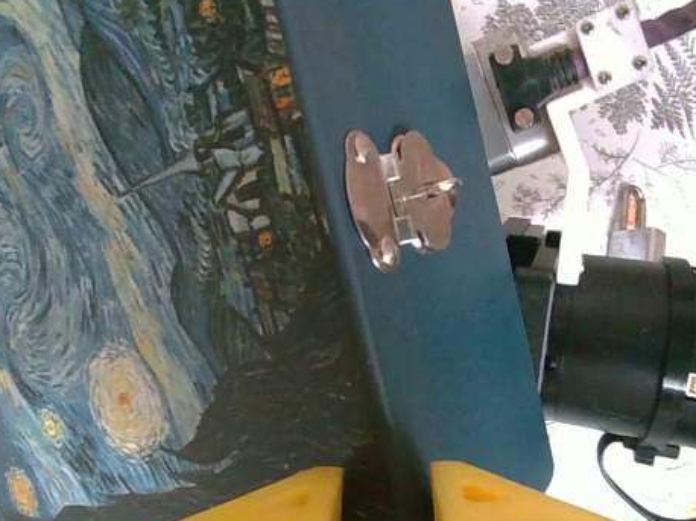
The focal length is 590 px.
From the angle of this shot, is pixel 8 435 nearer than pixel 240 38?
No

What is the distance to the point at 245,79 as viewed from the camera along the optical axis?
92 mm

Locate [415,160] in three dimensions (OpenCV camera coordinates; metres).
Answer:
(0.012, -0.018, 0.104)

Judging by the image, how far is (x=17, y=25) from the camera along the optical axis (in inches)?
4.76

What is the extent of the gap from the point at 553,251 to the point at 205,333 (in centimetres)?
11.3

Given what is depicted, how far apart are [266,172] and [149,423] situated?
0.058m

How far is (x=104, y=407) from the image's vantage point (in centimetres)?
12.6

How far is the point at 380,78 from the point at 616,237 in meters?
0.290

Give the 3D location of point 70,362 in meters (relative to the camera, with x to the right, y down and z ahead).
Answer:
(-0.061, 0.022, 0.131)

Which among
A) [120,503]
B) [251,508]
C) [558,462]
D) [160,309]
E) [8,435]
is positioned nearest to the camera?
[251,508]

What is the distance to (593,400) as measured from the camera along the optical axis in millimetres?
172

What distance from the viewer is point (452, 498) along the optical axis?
0.075m

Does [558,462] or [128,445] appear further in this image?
[558,462]

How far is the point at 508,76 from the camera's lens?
6.63 inches

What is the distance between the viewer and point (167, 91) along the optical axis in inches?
3.95

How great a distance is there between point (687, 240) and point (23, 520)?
0.403m

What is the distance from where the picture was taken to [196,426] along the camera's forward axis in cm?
10.8

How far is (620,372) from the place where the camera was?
0.547 feet

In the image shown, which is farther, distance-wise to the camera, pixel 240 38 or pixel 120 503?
pixel 120 503

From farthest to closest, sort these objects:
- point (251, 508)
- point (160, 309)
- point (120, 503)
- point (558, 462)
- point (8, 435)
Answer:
point (558, 462)
point (8, 435)
point (120, 503)
point (160, 309)
point (251, 508)

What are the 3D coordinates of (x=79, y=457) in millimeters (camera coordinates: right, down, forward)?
(-61, 45, 136)

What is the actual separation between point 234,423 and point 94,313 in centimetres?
4.2

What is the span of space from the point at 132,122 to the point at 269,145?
0.030 metres
